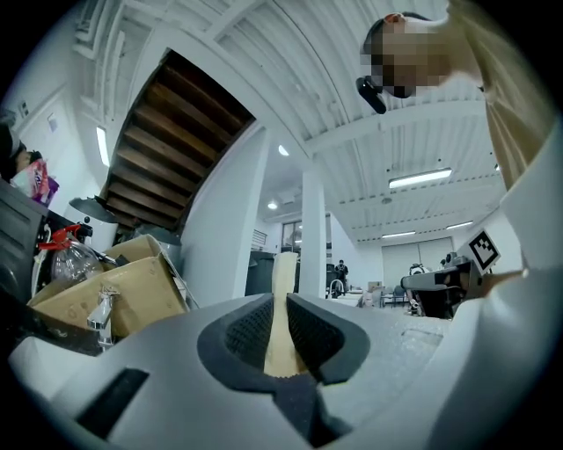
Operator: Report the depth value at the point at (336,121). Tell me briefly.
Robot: Around 1.41 metres.
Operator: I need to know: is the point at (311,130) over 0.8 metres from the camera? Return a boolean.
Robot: true
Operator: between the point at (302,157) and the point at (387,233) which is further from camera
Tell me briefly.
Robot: The point at (387,233), I'd say.
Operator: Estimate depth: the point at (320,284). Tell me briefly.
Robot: 1.34 metres from the camera.
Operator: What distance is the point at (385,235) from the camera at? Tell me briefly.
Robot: Roughly 4.39 metres from the viewpoint.
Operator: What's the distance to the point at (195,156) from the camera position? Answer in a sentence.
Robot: It's roughly 1.43 metres from the lens.
